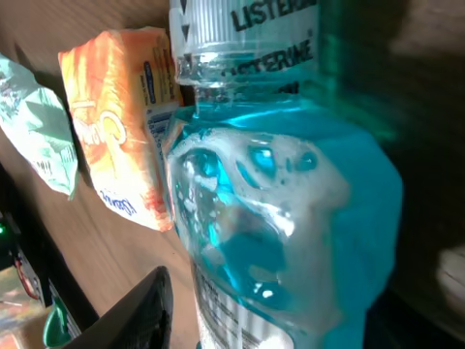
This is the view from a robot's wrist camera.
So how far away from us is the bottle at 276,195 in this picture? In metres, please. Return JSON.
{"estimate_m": 0.058}
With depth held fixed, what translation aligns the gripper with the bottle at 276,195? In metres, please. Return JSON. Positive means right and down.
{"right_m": 0.006, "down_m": -0.043}
